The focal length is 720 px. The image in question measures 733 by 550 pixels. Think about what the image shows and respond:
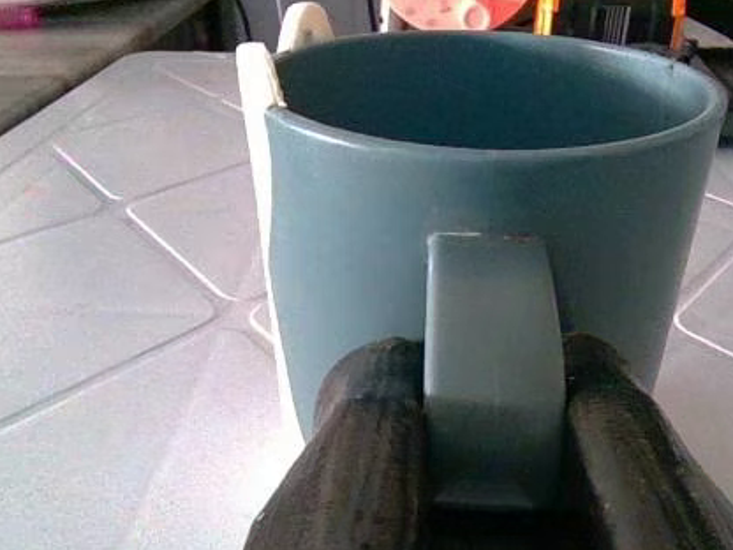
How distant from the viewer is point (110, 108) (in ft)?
1.437

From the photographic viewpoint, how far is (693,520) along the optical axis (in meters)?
0.058

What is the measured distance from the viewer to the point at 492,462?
7.0cm

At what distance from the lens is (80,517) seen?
0.158m

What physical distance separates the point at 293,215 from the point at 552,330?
0.150 ft

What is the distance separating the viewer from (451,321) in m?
0.078

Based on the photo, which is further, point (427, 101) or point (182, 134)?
point (182, 134)

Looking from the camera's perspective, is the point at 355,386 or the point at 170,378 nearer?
the point at 355,386

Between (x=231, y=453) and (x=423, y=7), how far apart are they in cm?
39.9

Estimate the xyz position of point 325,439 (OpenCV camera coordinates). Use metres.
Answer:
(-0.004, 0.016, 0.069)

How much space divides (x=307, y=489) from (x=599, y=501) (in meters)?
0.026

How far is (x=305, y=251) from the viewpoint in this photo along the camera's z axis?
0.353 feet

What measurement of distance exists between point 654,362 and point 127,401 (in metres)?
0.135

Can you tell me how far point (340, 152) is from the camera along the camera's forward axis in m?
0.092

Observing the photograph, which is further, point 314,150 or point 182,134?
point 182,134

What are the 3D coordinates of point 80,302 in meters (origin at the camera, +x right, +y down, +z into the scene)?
(-0.093, 0.009, 0.242)

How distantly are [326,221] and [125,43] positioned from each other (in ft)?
1.736

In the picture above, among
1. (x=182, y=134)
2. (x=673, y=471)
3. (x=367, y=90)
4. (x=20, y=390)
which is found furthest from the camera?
(x=182, y=134)

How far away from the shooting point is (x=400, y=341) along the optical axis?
90 mm

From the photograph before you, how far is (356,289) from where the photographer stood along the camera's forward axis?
0.102 metres

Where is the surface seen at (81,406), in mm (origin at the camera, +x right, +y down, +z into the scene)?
(-75, 35, 192)

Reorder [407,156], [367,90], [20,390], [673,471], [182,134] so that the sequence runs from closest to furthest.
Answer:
[673,471] → [407,156] → [367,90] → [20,390] → [182,134]

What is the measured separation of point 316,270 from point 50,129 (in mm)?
344
